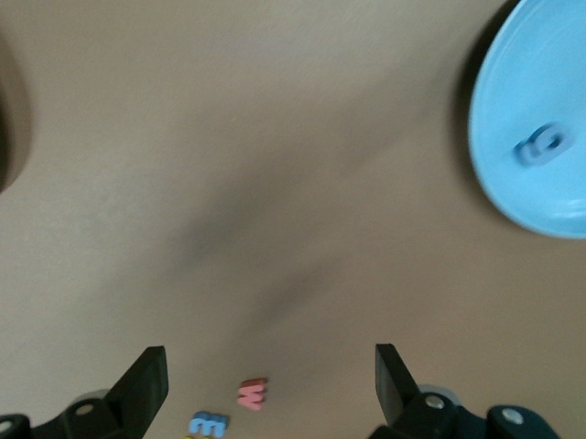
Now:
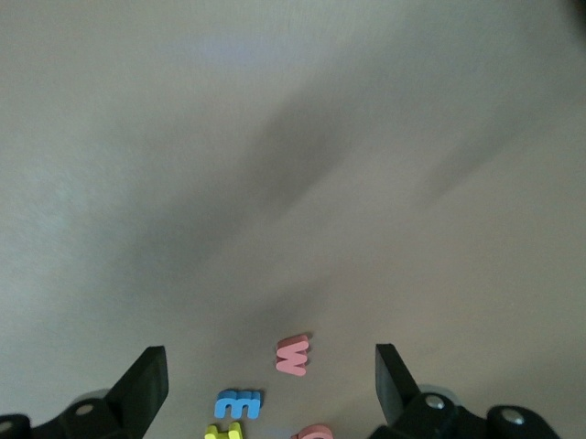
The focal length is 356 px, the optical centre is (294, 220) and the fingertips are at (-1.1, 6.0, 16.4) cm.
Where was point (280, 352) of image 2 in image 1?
[242, 390]
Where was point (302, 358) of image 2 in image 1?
[258, 397]
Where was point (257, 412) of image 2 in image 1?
[222, 433]
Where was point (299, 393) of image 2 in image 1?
[255, 424]
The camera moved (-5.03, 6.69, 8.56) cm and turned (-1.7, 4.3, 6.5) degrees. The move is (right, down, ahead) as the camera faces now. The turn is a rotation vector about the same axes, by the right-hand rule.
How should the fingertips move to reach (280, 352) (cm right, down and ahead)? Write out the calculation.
In image 1: (242, 390)
Lens distortion: small
With the camera's turn undone = (242, 390) rotated by (1.7, -4.3, -6.5) degrees = (234, 385)
Shift in x = 234 - 280 = -46 px
Pixels from centre = 234 - 294 = -60 px
Depth = (focal length × move right - pixels from centre × move ahead) / shift = (356 × (-5.03) - (-60) × 8.56) / (-46) = (-1790.68 - (-513.6)) / (-46) = -1277.08 / (-46) = 27.8 cm
Right of the camera = (x - centre x) × depth / focal length = (280 - 294) × 27.8 / 356 = -1.1 cm
Down from the camera = (y - centre y) × depth / focal length = (352 - 220) × 27.8 / 356 = 10.3 cm
Offset = (right, down, depth) - fingertips = (-1.1, 10.3, 27.8) - (-1.1, 6.0, 16.4) = (0.0, 4.3, 11.4) cm
Between the fingers? no
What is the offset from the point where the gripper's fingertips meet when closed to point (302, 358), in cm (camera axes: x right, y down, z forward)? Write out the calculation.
In image 1: (258, 397)
Lens distortion: small
With the camera's turn undone = (258, 397) rotated by (1.7, -4.3, -6.5) degrees = (251, 390)
Shift in x = 251 - 302 = -51 px
Pixels from centre = 251 - 294 = -43 px
Depth = (focal length × move right - pixels from centre × move ahead) / shift = (356 × (-5.03) - (-43) × 8.56) / (-51) = (-1790.68 - (-368.08)) / (-51) = -1422.6 / (-51) = 27.9 cm
Right of the camera = (x - centre x) × depth / focal length = (302 - 294) × 27.9 / 356 = 0.6 cm
Down from the camera = (y - centre y) × depth / focal length = (358 - 220) × 27.9 / 356 = 10.8 cm
Offset = (right, down, depth) - fingertips = (0.6, 10.8, 27.9) - (-1.1, 6.0, 16.4) = (1.7, 4.8, 11.5) cm
Between the fingers? no
